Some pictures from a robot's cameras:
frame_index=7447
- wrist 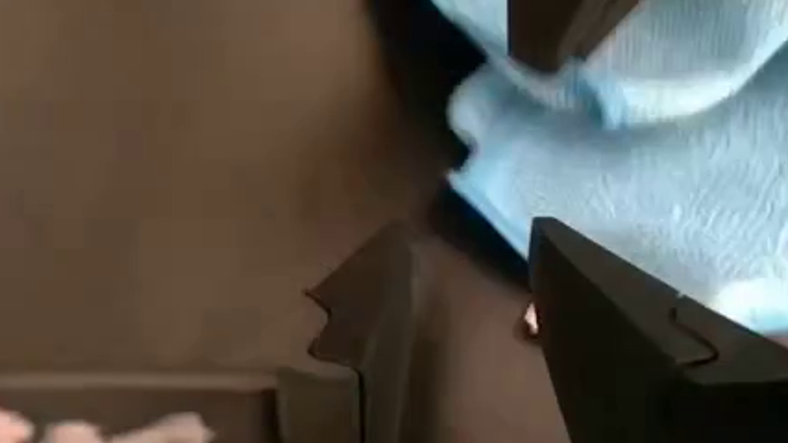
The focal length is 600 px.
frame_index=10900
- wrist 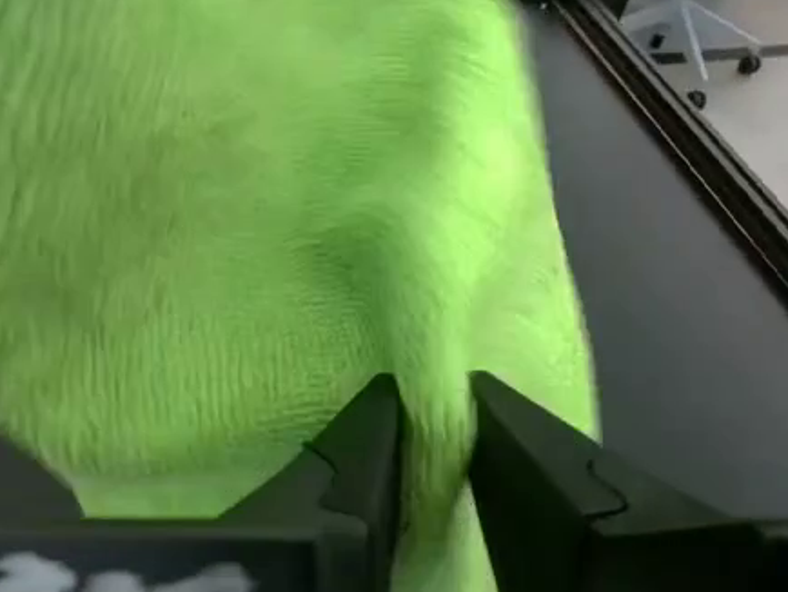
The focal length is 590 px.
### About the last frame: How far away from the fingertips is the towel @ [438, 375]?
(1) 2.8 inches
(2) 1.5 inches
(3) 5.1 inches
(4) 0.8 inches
(4)

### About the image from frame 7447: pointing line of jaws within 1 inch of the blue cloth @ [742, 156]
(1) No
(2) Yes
(1)

